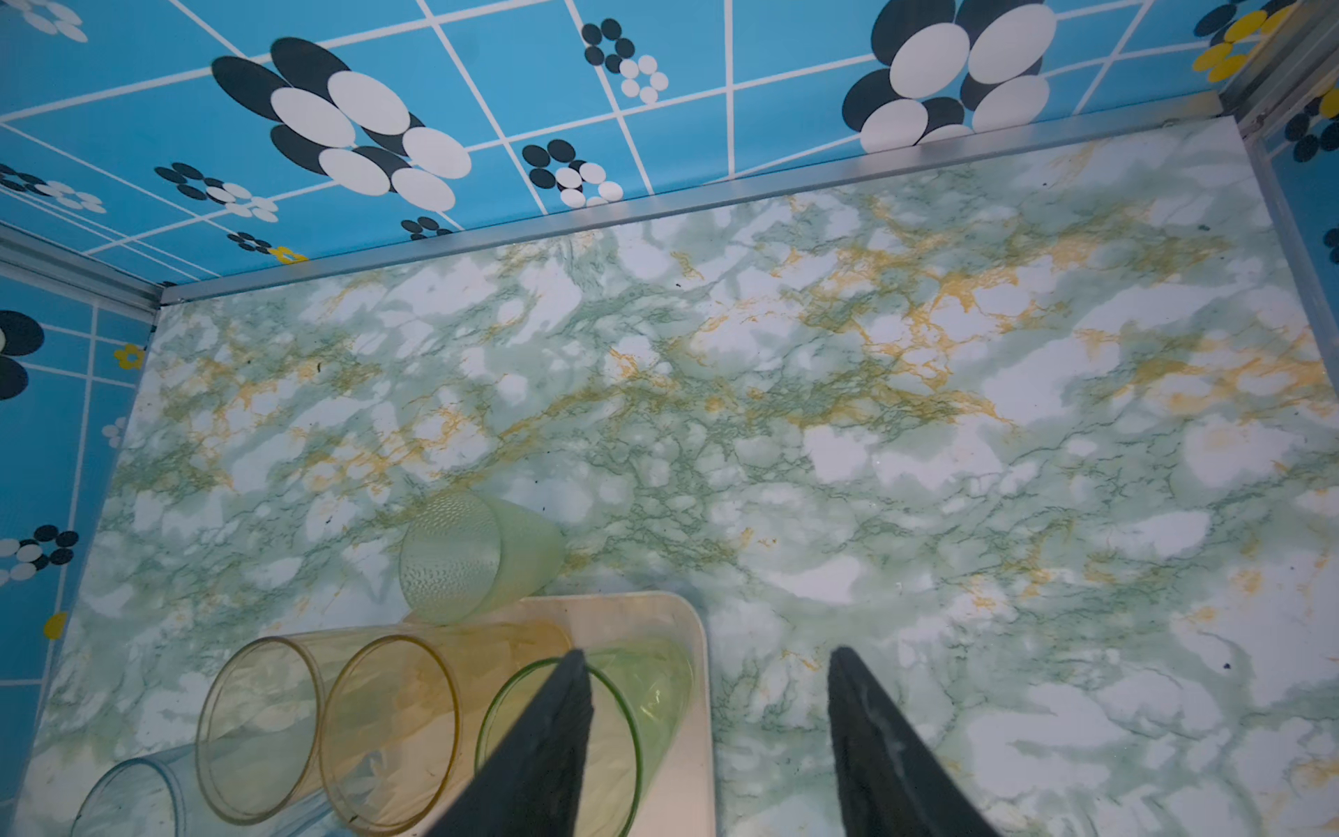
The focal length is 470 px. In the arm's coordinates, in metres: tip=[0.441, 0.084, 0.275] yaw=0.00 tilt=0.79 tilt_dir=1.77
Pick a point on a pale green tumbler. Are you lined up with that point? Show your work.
Pale green tumbler: at (481, 550)
Spot straight below the gripper: (769, 601)
Gap right in the picture ≈ -0.171 m
Gap up in the picture ≈ 0.029 m
Picture right, in the arm's axes = (cos(yaw), sin(yaw)) = (cos(0.00), sin(0.00)) = (1.000, 0.000)
Picture up, in the arm's axes = (-sin(yaw), cos(yaw)) = (0.000, 1.000)
Move = gap right * picture right + gap up * picture up = -0.171 * (1.000, 0.000) + 0.029 * (0.000, 1.000) = (-0.171, 0.029) m
New position = tip + move = (0.441, 0.084) + (-0.171, 0.029) = (0.270, 0.113) m
Length of the move = sqrt((-0.171)^2 + 0.029^2) = 0.173 m
Lined up (within 0.02 m)? 0.173 >= 0.02, so no
